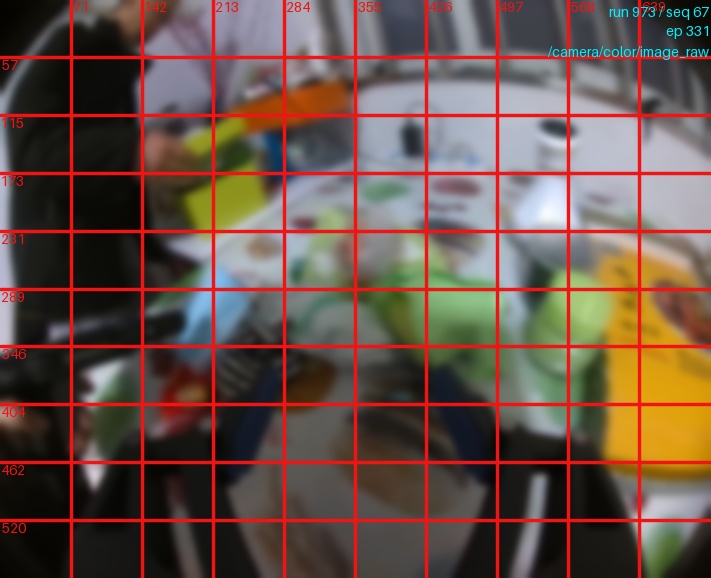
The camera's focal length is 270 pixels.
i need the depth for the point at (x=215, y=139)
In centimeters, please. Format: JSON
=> {"value_cm": 35}
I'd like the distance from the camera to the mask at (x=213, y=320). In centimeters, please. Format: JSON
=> {"value_cm": 21}
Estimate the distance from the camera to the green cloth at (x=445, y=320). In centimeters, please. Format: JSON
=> {"value_cm": 15}
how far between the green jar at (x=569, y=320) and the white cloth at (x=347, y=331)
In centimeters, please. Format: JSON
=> {"value_cm": 14}
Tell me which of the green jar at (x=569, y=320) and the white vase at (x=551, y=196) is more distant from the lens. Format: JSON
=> {"value": "white vase"}
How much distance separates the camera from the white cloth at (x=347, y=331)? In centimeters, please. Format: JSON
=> {"value_cm": 17}
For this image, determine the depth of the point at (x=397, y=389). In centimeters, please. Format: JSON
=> {"value_cm": 17}
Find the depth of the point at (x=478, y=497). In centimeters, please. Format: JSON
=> {"value_cm": 11}
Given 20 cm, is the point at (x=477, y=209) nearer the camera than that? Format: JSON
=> {"value": false}
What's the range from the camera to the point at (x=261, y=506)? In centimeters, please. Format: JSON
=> {"value_cm": 12}
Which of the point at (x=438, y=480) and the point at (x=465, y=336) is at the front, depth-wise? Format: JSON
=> {"value": "point at (x=438, y=480)"}
